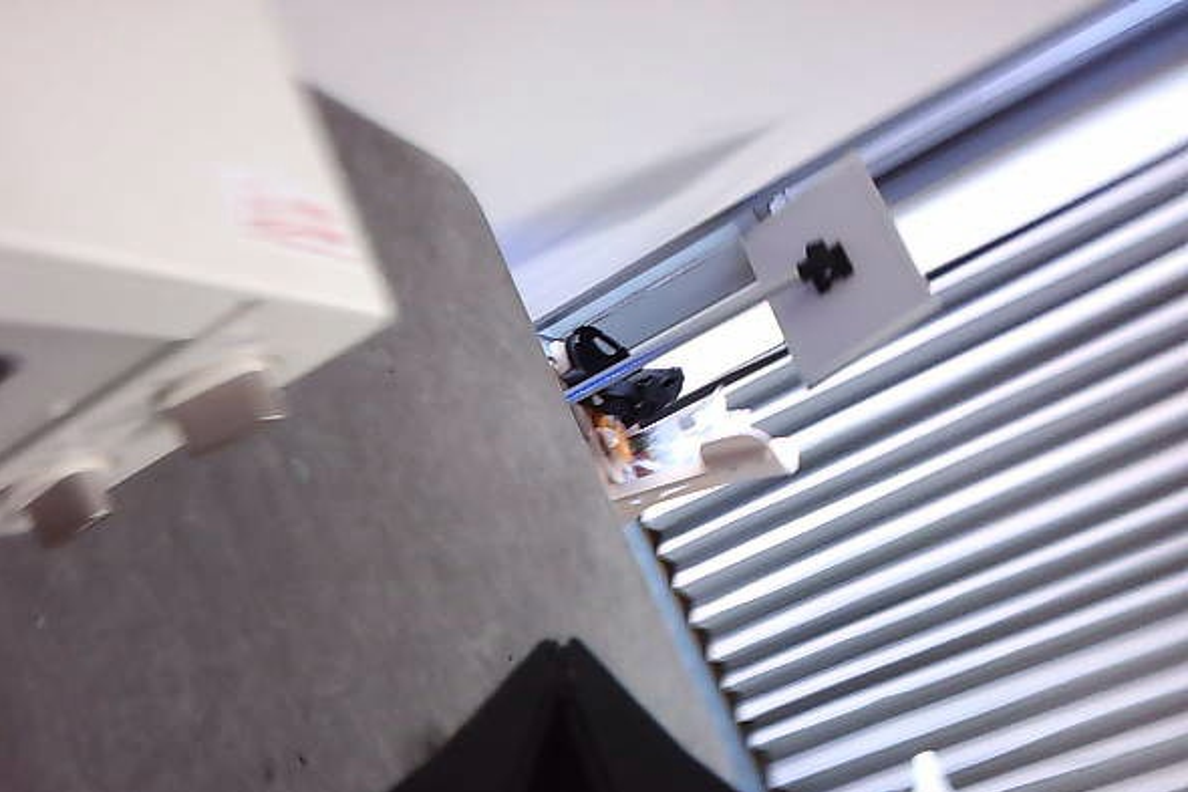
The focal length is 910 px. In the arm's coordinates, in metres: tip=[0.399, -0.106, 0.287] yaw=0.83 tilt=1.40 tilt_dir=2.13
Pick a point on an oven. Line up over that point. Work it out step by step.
Oven: pixel (103, 182)
Where the gripper would land: left of the image
Offset right in the image ≈ -0.076 m, ignoring height (the point only appears right of the landing spot because of the viewpoint)
Offset up in the image ≈ 0.110 m
Image right, in the arm's axes = (cos(yaw), sin(yaw)) = (cos(0.83), sin(0.83)) = (0.675, 0.738)
Image up, in the arm's axes = (-sin(yaw), cos(yaw)) = (-0.738, 0.675)
Move = offset right × image right + offset up × image up = -0.076 × (0.675, 0.738) + 0.110 × (-0.738, 0.675) = (-0.132, 0.018) m
New position = tip + move = (0.399, -0.106) + (-0.132, 0.018) = (0.267, -0.088) m
Distance to move = √((-0.132)² + 0.018²) = 0.133 m
Already lined up (within 0.02 m)? 0.133 ≥ 0.02, so no
